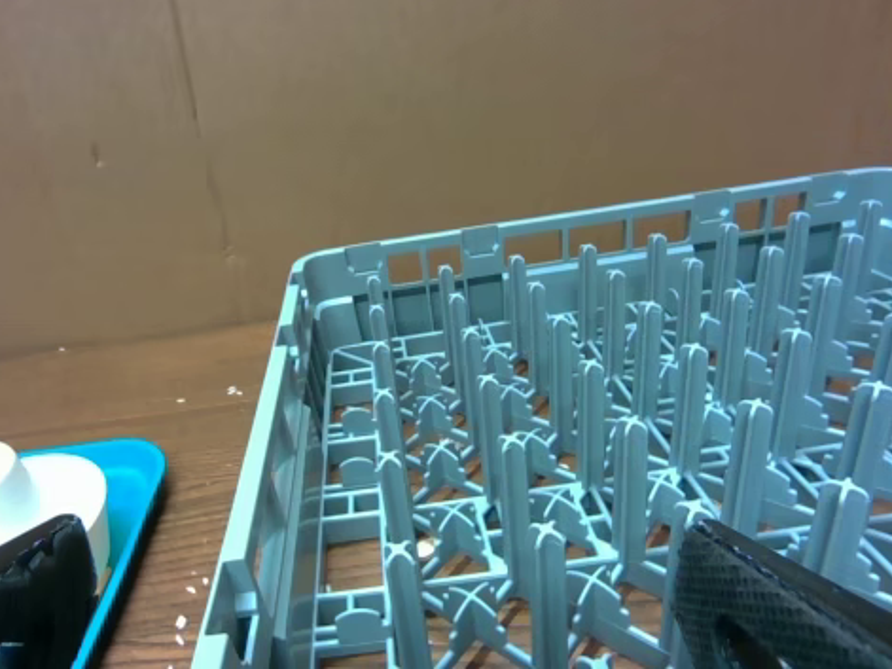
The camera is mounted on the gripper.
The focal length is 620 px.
Estimate the camera's range to the grey dish rack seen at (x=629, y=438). No need to be exact.
Answer: 261 millimeters
Which way should I jog the tool to line it up with the grey dish rack, left or right?
Answer: right
